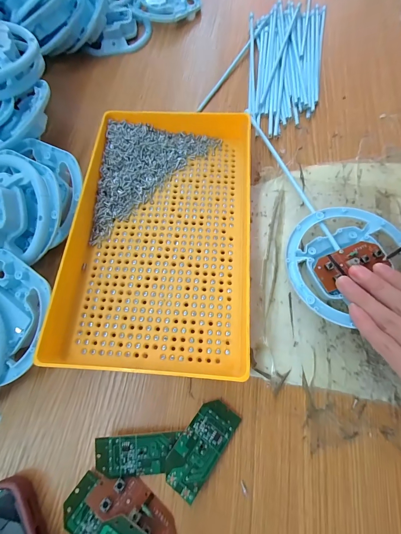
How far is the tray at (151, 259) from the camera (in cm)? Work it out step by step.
Edge pixels: (142, 111), (142, 372)
True size ~ 23.1 cm
Size in the image = 372 - 111 = 261 px
Focal length ~ 270 px
Depth = focal length * true size / size in the image = 270 * 23.1 / 261 = 23.9 cm
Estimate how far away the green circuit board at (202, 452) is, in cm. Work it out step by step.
Edge pixels: (227, 404), (173, 490)
True size ~ 7.1 cm
Size in the image = sqrt((227 - 173)**2 + (490 - 404)**2) = 102 px
Depth = focal length * true size / size in the image = 270 * 7.1 / 102 = 18.8 cm
